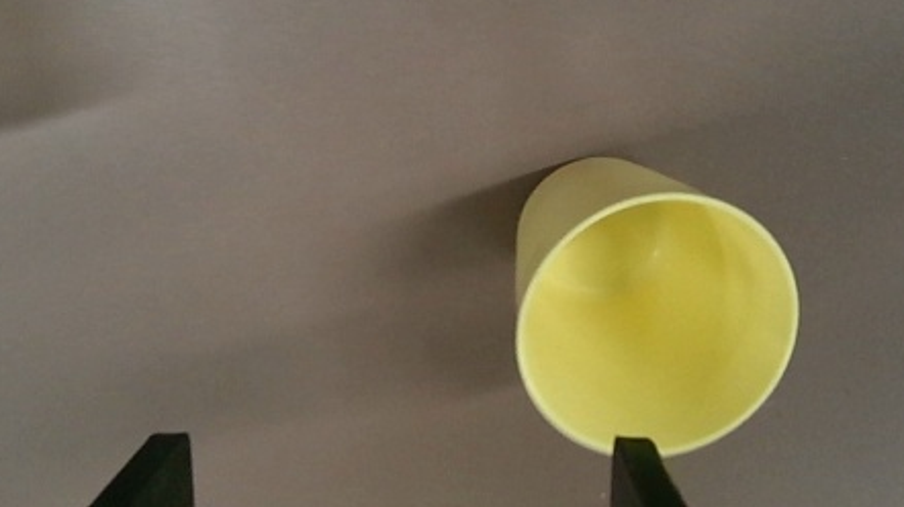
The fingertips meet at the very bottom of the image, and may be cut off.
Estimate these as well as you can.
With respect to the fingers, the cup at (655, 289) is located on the right.
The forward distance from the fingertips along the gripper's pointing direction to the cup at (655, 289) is 11.1 cm.
